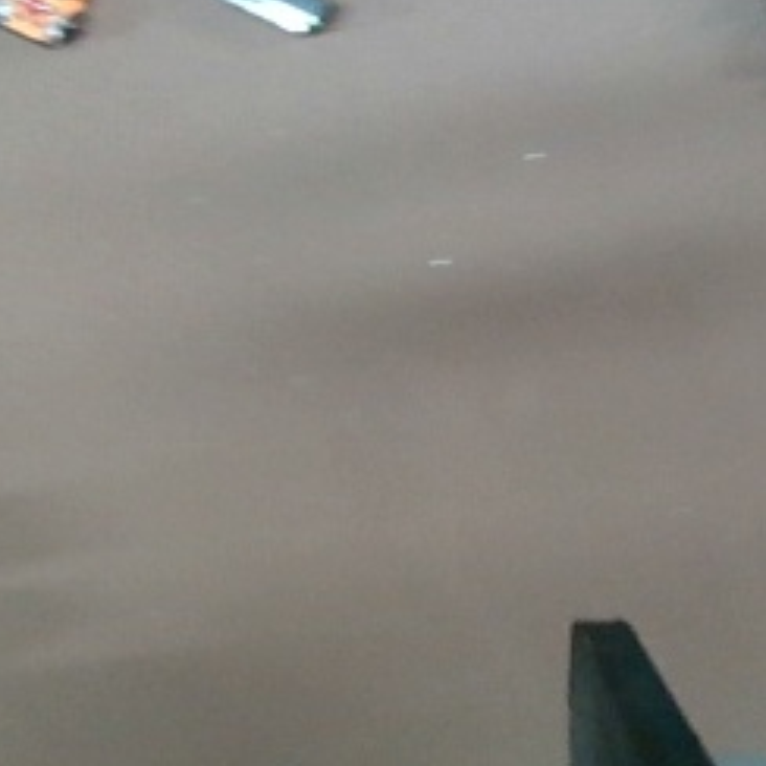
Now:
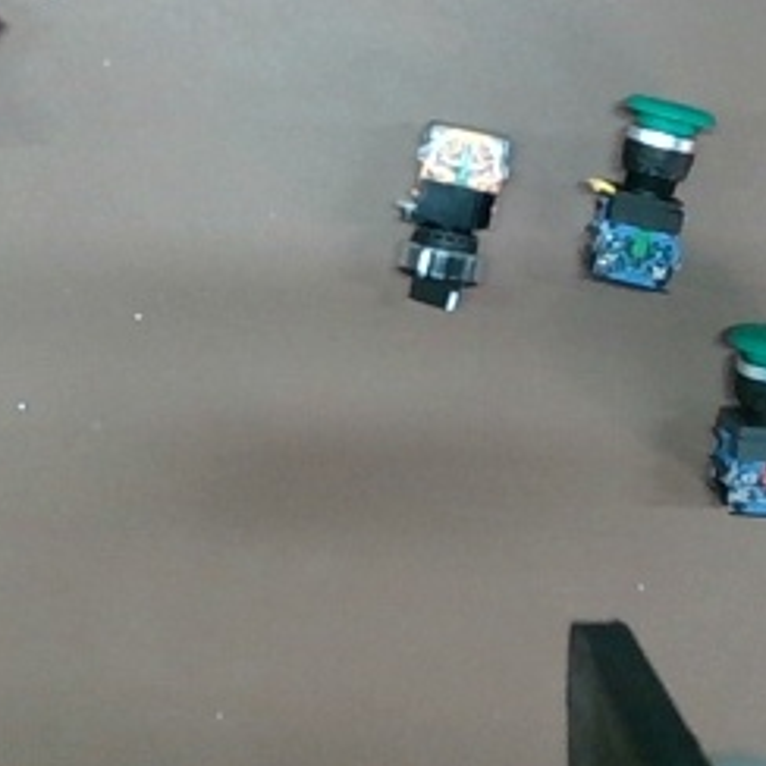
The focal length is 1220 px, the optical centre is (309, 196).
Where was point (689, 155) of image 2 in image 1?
out of view
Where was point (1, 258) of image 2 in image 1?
[395, 128]
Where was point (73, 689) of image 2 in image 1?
[536, 508]
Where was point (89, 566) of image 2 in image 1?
[531, 395]
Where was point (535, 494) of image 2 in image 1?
out of view
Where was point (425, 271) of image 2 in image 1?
out of view
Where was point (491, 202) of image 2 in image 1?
out of view
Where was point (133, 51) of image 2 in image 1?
out of view
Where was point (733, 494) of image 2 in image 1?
out of view
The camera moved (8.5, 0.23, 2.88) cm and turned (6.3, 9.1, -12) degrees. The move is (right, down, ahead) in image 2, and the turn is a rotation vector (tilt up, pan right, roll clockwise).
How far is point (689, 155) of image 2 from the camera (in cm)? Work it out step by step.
Same point in image 1: out of view, so can't triangulate
Estimated depth ≈ 49.9 cm
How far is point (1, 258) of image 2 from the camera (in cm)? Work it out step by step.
Same point in image 1: (395, 128)
Lens distortion: small
With the camera's turn undone = (395, 128) rotated by (-6.3, -9.1, 12) degrees = (200, 261)
Disparity in x = 200 − 1 = 199 px
Pixels from centre = 200 − 309 = -109 px
Depth = (focal length × move right − pixels from centre × move ahead) / disparity = (1220 × 8.5 − (-109) × 2.88) / 199 = (10370 − (-313.92)) / 199 = 10683.92 / 199 = 53.7 cm
